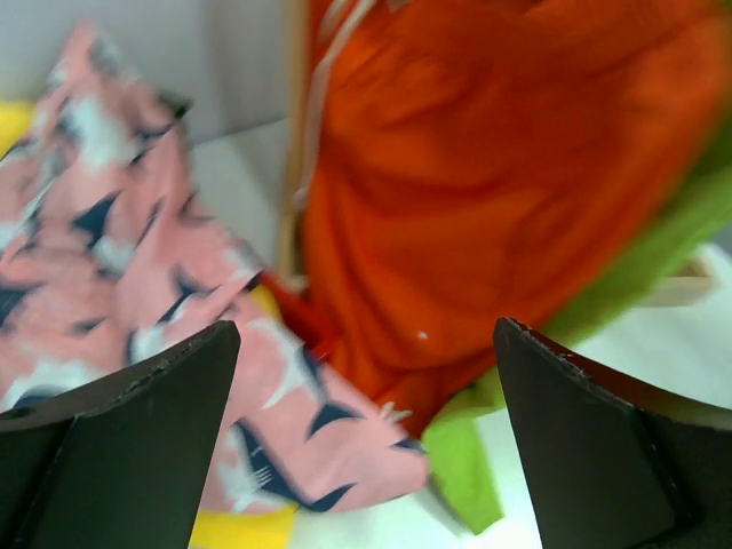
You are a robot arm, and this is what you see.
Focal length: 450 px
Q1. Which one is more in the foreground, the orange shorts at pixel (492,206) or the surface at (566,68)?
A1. The surface at (566,68) sits closer.

